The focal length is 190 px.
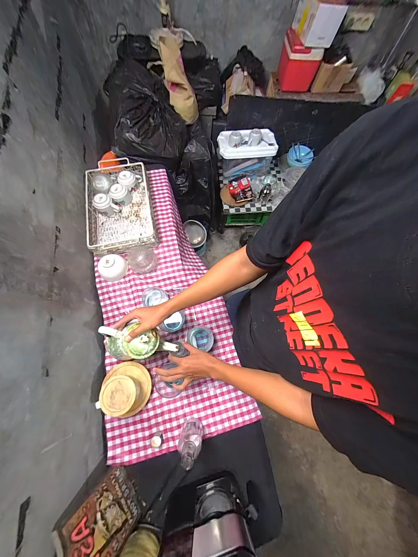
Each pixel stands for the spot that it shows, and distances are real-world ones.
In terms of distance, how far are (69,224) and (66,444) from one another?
66.2 cm

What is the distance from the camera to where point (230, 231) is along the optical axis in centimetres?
175.2

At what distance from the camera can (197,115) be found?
1.099 m

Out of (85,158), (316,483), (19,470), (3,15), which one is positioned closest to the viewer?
(19,470)

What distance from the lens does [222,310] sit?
0.743 metres

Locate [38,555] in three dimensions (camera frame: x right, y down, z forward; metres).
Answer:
(-0.319, 0.517, 0.350)

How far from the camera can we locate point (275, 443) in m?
1.214

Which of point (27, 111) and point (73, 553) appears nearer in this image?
point (73, 553)

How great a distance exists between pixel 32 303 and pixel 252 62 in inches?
74.66

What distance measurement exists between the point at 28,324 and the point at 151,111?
1.039 meters

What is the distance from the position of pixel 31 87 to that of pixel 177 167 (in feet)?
1.898

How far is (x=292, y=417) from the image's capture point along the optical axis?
33.9 cm

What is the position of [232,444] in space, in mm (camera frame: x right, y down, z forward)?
(75, 524, 592)

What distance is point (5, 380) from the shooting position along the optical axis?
35.4cm

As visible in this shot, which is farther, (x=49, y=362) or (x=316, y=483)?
(x=316, y=483)

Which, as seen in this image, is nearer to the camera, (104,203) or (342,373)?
(342,373)

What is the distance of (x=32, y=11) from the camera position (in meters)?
0.721

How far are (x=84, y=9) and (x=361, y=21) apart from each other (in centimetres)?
168.8

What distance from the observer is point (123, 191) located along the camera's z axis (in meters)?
0.842

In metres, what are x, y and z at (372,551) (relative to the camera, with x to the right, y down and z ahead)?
(0.852, 1.423, 0.976)

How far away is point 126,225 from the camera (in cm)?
83.3

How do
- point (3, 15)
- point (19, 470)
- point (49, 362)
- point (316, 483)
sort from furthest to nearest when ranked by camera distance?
1. point (316, 483)
2. point (3, 15)
3. point (49, 362)
4. point (19, 470)

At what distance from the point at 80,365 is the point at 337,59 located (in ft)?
7.191
